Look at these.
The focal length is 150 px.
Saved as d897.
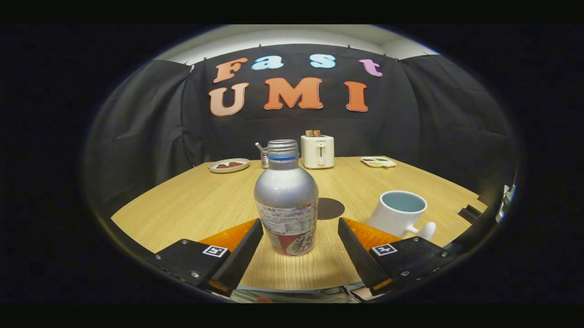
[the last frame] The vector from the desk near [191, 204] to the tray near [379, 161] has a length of 758 mm.
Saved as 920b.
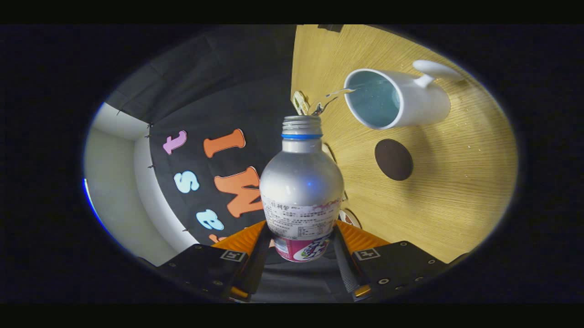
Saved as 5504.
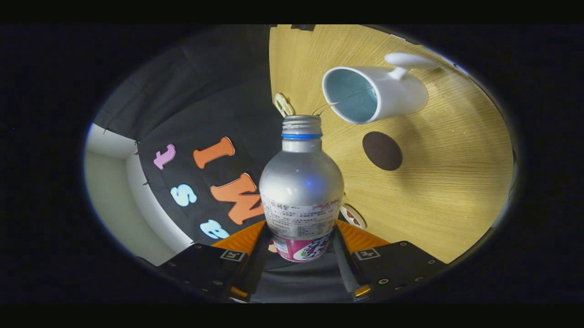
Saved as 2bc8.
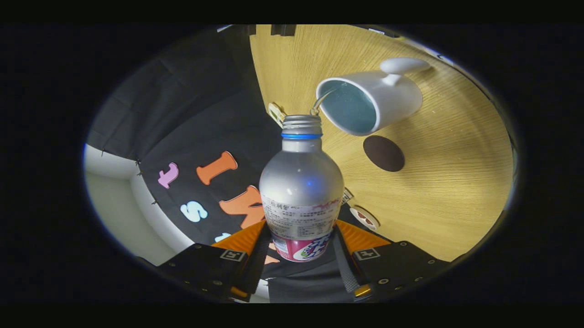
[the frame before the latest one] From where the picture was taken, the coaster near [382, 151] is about 199 mm away.
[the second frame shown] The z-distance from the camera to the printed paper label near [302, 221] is 93 mm.
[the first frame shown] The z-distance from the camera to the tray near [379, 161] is 639 mm.
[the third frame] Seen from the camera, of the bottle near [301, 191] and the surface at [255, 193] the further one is the surface at [255, 193].
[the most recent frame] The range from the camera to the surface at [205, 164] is 743 mm.
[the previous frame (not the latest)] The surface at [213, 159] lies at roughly 744 mm from the camera.
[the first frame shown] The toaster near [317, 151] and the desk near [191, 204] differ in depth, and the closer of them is the desk.
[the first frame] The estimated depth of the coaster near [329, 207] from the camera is 299 mm.
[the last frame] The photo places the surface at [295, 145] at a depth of 91 mm.
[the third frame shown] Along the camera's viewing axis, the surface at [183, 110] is 666 mm out.
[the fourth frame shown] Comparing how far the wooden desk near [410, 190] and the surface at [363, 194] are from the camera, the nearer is the wooden desk near [410, 190].
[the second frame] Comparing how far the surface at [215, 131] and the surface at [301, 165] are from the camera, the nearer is the surface at [301, 165].
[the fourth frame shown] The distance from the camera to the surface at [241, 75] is 701 mm.
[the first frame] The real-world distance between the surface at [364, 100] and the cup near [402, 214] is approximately 831 mm.
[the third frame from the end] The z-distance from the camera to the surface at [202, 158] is 747 mm.
